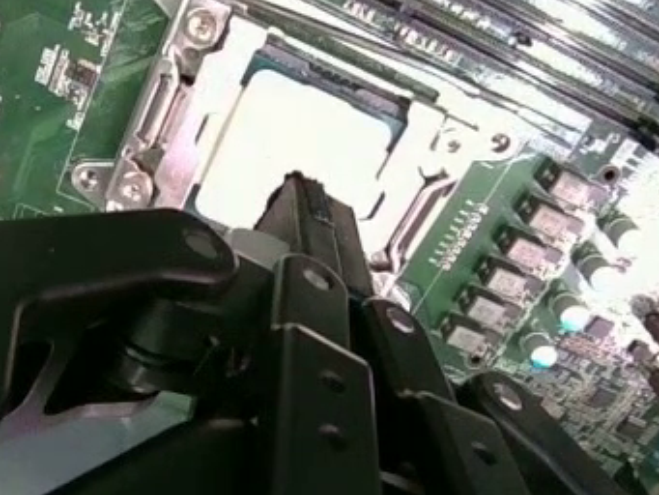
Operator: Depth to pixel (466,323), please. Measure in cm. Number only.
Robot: 22.6
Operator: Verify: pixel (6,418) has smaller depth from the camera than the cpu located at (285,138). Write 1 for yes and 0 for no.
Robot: 1
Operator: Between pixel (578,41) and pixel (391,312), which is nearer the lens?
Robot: pixel (391,312)
